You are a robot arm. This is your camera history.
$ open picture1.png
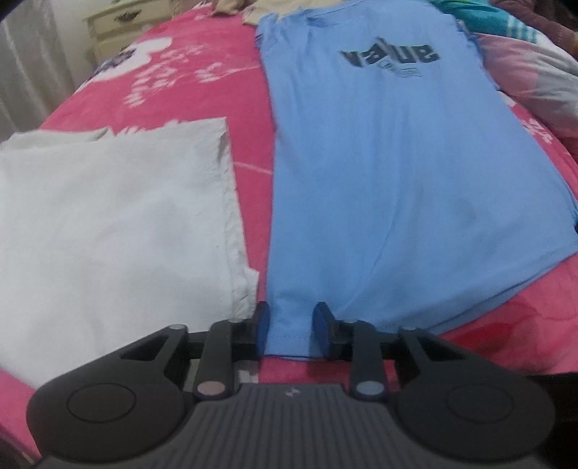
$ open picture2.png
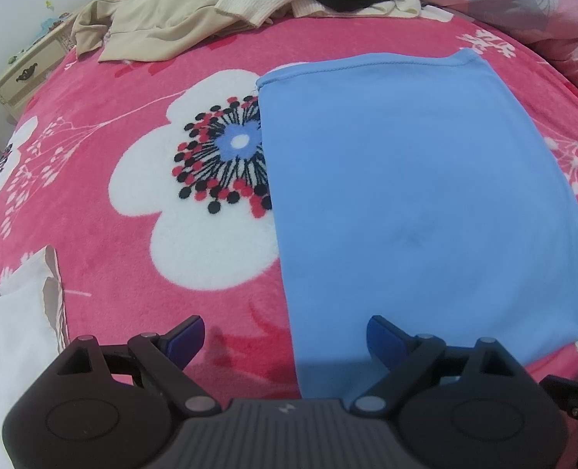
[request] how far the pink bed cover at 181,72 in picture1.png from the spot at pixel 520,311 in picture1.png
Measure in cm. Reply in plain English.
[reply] 43.9 cm or so.
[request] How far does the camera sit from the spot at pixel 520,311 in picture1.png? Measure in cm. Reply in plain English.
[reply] I'd say 15.6 cm.
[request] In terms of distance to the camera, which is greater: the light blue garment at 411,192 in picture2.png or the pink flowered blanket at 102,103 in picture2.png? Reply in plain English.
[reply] I'd go with the pink flowered blanket.
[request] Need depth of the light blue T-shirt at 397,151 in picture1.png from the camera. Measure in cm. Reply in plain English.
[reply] I'd estimate 20.7 cm.
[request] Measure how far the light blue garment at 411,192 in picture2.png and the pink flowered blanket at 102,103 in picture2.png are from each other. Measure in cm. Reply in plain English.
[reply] I'd say 37.1 cm.
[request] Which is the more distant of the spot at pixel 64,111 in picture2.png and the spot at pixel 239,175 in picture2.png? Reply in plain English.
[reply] The spot at pixel 64,111 in picture2.png, by depth.
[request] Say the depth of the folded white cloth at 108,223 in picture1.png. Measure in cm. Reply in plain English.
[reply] Roughly 13.9 cm.
